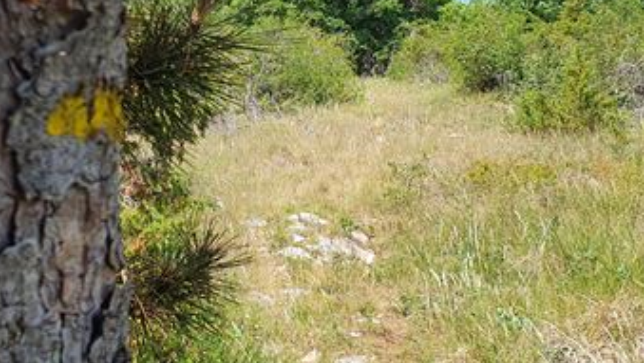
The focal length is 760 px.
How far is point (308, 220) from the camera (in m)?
5.609
